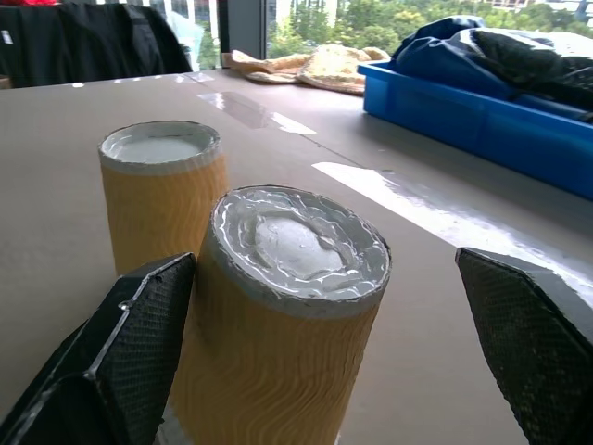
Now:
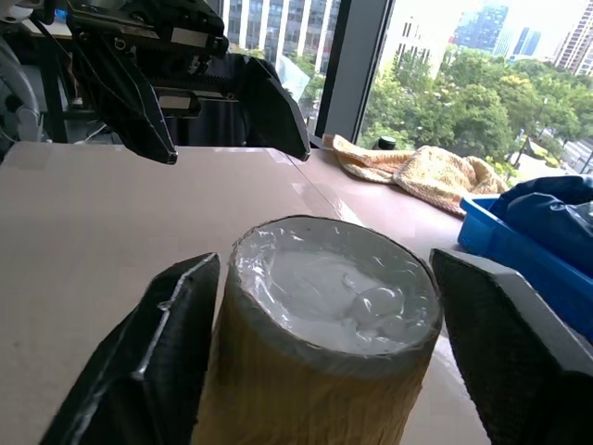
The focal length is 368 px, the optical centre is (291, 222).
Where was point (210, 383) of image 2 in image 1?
on the gripper
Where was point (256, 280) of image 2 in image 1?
moved
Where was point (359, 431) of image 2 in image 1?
on the gripper
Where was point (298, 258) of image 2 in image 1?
moved
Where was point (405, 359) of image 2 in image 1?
on the gripper
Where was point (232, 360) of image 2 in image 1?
on the gripper
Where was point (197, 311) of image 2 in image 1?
on the gripper
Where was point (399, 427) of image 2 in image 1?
on the gripper
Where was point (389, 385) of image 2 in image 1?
on the gripper
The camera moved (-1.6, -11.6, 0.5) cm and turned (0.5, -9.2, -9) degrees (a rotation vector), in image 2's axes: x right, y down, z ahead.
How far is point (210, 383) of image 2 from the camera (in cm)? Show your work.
Match in image 1: it moves with the camera, so can't triangulate
Depth by eye ≈ 8.7 cm
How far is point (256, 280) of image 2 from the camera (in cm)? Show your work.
Match in image 1: it moved, so can't triangulate
Depth by eye ≈ 8.4 cm
